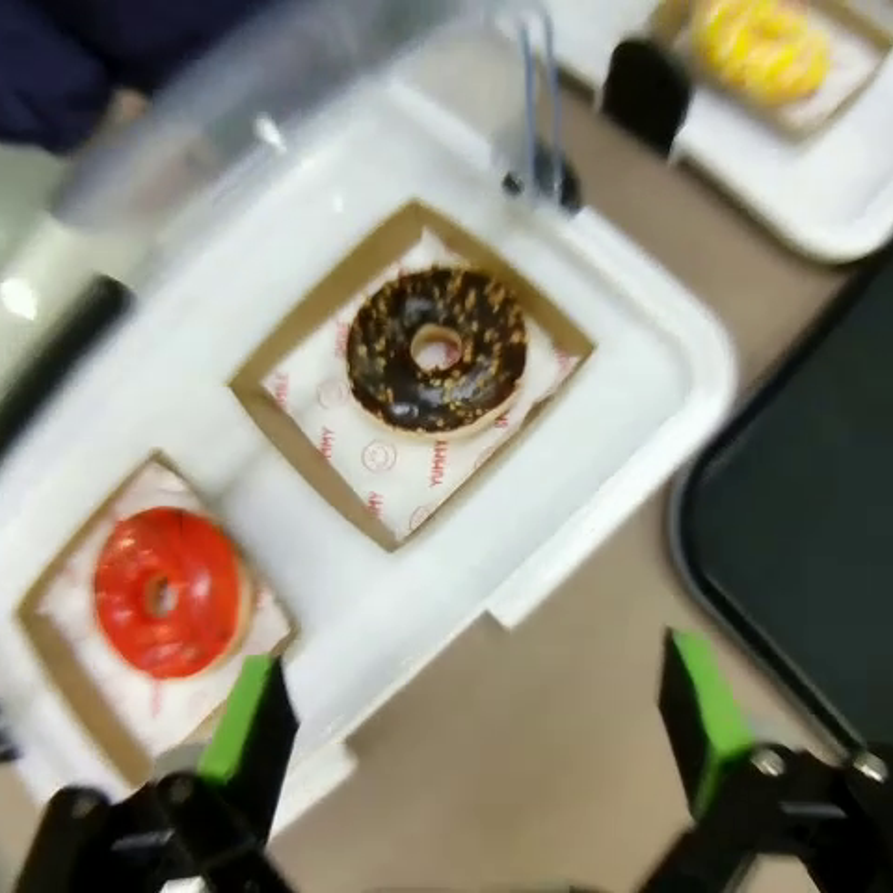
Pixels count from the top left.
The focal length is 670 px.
**Find the true width of the donut @ column 454, row 306.**
9.0 centimeters

**how far is it the donut @ column 454, row 306 to the black tray @ column 843, row 519**
23.4 centimeters

**I want to know how far the black tray is from the camera.**
30.7 centimeters

